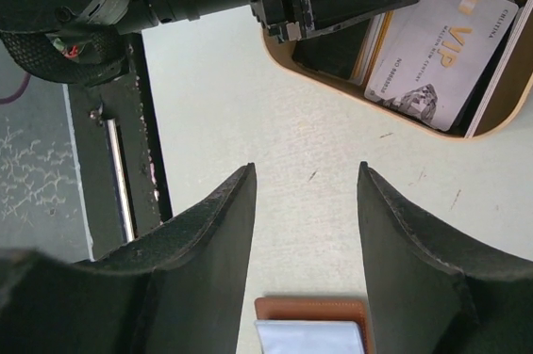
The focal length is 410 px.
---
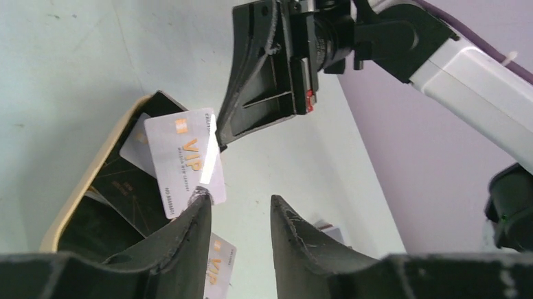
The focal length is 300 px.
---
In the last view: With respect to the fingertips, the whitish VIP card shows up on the left side of the frame.
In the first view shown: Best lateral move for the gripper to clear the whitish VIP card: left.
